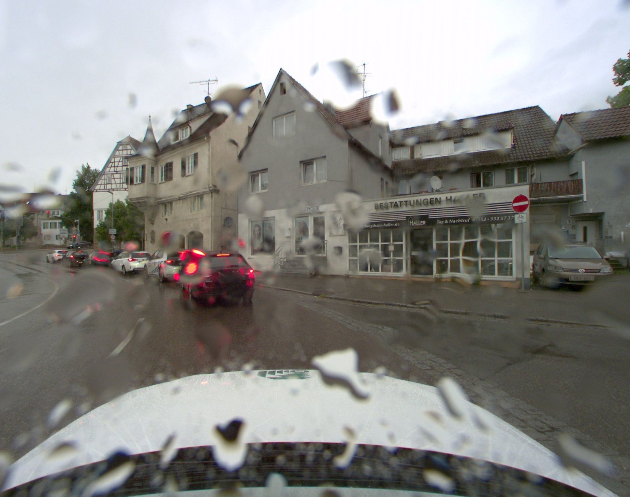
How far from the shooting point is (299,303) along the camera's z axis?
8.63m

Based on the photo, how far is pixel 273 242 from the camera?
60.6 ft

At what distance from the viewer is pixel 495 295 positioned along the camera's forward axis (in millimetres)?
10268

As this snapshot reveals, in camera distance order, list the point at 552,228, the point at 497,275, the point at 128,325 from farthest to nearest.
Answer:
the point at 552,228 → the point at 497,275 → the point at 128,325

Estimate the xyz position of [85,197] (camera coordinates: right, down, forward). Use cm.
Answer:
(-5058, -1121, 6401)

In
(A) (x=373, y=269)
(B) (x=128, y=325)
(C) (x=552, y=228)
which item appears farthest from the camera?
(C) (x=552, y=228)

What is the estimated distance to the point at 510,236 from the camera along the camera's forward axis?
42.6 feet

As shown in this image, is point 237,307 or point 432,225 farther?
point 432,225

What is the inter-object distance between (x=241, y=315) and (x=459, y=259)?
32.6 ft

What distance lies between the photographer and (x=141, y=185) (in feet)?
79.9

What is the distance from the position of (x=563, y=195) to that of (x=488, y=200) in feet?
34.4

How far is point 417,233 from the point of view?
19222mm

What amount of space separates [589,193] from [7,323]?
26605 mm

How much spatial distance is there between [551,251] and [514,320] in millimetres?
7785

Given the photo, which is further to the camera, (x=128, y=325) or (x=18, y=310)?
(x=18, y=310)

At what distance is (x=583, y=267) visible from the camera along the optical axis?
12.1 meters

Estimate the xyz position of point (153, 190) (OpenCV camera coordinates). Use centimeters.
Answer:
(-1339, -474, 2474)

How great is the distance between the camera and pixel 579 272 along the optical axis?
1201cm

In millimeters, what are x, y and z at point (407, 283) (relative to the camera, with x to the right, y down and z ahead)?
(3444, 1342, 12596)

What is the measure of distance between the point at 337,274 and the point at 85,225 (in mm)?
69426

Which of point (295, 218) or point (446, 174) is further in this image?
point (446, 174)

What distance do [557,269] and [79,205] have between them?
79274 millimetres

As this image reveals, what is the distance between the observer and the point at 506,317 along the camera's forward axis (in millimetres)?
7584
